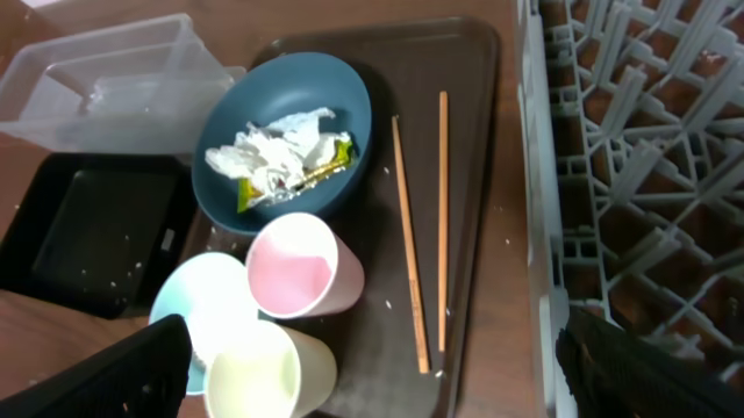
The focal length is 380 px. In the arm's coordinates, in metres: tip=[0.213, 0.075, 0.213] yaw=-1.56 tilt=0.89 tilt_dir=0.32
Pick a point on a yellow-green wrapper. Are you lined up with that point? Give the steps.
Yellow-green wrapper: at (320, 171)
Spot straight below the gripper: (471, 360)
Gap right in the image ≈ -0.125 m
Gap up in the image ≈ 0.172 m
Image right, in the arm's axes = (cos(yaw), sin(yaw)) = (cos(-1.56), sin(-1.56)) = (0.011, -1.000)
Image up, in the arm's axes = (-sin(yaw), cos(yaw)) = (1.000, 0.011)
Move = gap right × image right + gap up × image up = -0.125 × (0.011, -1.000) + 0.172 × (1.000, 0.011) = (0.171, 0.127) m
Target = tip + move = (0.213, 0.075) + (0.171, 0.127) = (0.384, 0.202) m
Length of the move = √(0.171² + 0.127²) = 0.213 m
Lined up (within 0.02 m)? 0.213 ≥ 0.02, so no
